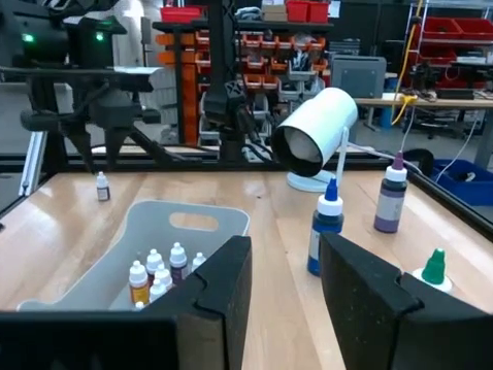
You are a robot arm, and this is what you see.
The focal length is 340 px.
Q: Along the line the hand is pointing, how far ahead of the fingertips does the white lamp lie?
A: 409 millimeters
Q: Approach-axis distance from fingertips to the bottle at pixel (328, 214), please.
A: 222 millimeters
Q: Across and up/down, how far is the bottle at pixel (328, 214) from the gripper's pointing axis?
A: right by 67 millimeters and down by 96 millimeters
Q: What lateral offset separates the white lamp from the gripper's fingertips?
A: right by 74 millimeters
